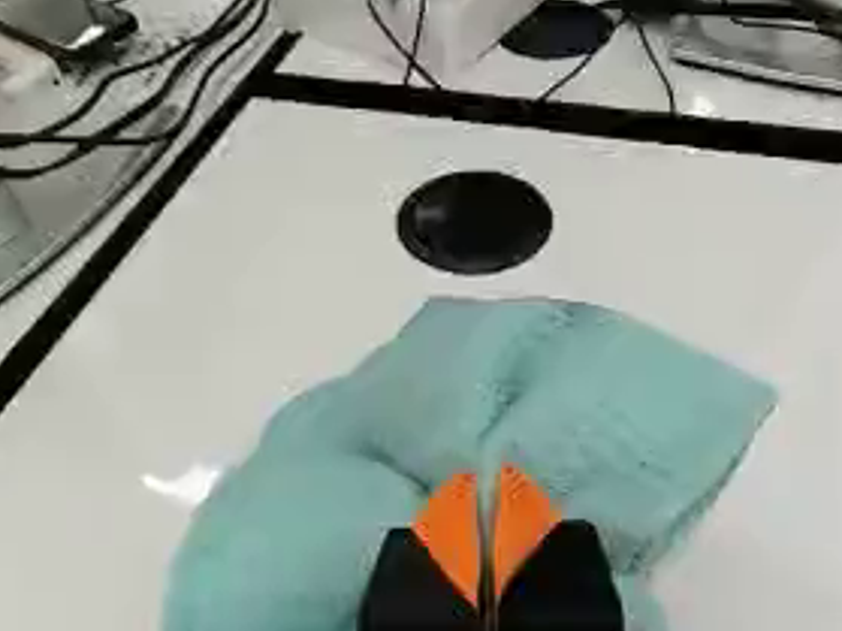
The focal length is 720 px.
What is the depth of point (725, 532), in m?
0.285
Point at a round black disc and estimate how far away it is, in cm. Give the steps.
Pixel: (475, 218)
Edge pixels: (396, 223), (553, 223)
Size in the image = 553 - 396 = 157 px
Actual size: about 8.8 cm
Distance from the camera = focal length * actual size / size in the image = 720 * 8.8 / 157 = 40.4 cm
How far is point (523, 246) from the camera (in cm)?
38.9
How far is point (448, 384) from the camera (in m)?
0.219
